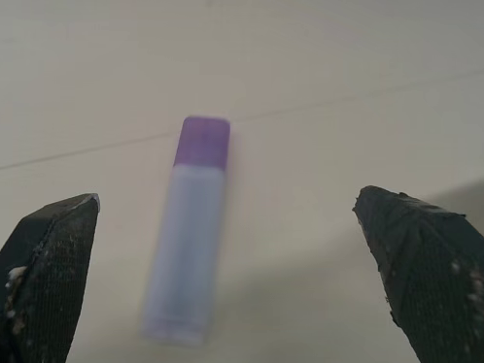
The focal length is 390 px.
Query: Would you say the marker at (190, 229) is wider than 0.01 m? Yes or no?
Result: yes
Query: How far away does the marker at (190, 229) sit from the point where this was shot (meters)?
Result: approximately 0.19 m
